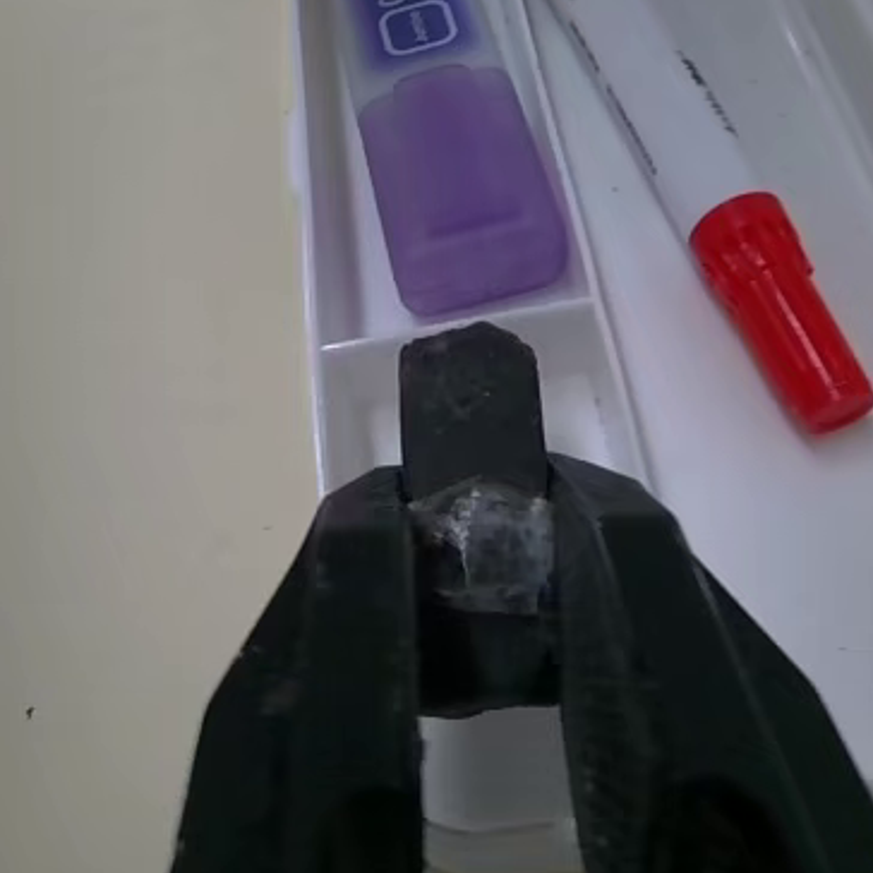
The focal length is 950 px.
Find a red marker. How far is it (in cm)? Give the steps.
Position in the image: (658, 109)
Opposite edges: (639, 154), (715, 111)
Apparent span = √((715 - 639)² + (154 - 111)²) = 87 px
Physical span ≈ 1.2 cm
Distance = focal length × physical span / apparent span = 950 × 1.2 / 87 = 13.1 cm
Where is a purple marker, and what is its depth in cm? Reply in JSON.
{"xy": [442, 87], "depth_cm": 15.0}
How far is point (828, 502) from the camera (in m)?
0.121
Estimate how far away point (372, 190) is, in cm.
14.9
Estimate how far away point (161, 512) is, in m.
0.139
